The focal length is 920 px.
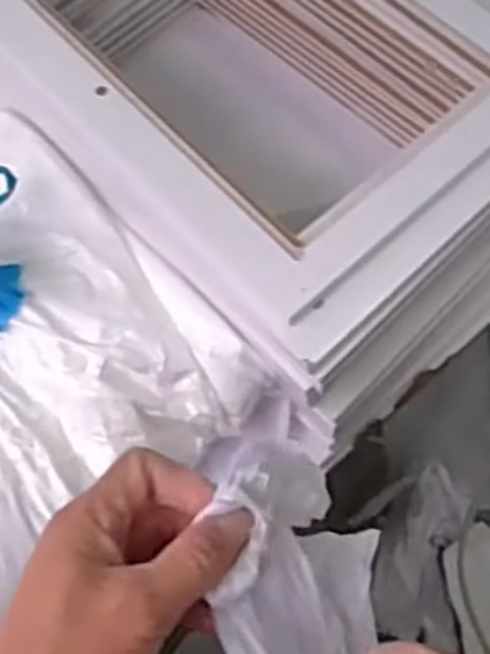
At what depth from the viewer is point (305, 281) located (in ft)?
1.77

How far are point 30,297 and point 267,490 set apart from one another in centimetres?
25.9

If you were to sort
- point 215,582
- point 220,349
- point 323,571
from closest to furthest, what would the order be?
point 215,582 < point 323,571 < point 220,349

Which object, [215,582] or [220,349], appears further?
[220,349]

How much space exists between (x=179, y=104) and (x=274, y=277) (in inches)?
14.09

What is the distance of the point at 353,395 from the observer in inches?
23.67

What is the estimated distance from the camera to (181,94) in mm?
847

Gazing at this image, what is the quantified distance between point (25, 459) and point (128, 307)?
0.11 meters

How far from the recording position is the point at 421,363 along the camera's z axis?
0.66 meters

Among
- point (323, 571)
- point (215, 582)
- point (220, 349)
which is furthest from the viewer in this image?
point (220, 349)

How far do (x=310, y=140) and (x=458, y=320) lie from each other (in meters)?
0.25

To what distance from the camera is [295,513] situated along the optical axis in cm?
44.8

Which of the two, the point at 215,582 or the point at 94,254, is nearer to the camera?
the point at 215,582

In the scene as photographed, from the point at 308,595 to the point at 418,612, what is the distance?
39.82 inches

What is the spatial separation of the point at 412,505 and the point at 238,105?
2.508ft

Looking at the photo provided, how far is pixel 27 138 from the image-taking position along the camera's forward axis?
67.3 centimetres

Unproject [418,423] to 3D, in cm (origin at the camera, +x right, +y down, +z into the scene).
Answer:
(28.8, 15.6, 154.1)

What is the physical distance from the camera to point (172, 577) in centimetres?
38.9

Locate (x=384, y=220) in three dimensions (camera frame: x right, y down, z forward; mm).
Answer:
(86, -66, 557)

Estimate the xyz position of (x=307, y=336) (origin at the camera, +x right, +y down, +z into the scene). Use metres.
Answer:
(0.036, 0.005, 0.537)

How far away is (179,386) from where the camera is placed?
23.82 inches

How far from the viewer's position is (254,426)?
645mm

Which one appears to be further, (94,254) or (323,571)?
(94,254)
